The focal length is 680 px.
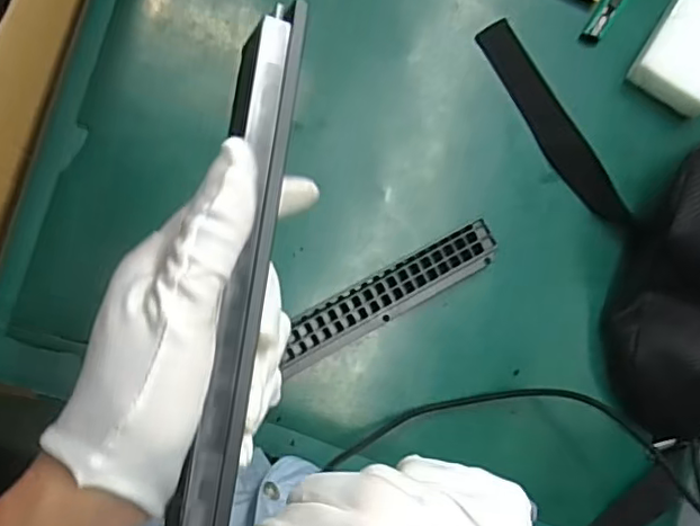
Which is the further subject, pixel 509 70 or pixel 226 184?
pixel 509 70

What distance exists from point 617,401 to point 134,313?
460 mm

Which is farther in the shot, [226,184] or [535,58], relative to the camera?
[535,58]

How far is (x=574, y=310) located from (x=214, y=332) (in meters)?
0.430

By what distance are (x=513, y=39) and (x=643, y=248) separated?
21.4cm

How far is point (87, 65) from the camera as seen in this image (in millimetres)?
570

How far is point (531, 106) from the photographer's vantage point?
2.005 ft

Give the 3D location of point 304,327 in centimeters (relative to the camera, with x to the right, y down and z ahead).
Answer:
(-3.7, 5.3, 53.8)

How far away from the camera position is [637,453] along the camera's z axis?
55.5 cm

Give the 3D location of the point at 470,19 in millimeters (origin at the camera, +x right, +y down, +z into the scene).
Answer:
(105, -207, 623)

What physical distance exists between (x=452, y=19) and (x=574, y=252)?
0.746ft

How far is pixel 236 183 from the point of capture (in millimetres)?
241

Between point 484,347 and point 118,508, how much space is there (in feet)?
1.340

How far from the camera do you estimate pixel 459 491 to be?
0.808 ft

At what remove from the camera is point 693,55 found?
0.607 metres

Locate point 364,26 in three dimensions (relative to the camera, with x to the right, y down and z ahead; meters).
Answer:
(0.011, -0.198, 0.612)

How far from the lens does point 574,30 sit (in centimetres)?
63.5

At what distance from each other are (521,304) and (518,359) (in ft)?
0.158

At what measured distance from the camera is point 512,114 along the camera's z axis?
612 millimetres

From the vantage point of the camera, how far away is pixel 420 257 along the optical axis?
568 mm

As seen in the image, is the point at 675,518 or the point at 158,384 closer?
the point at 158,384
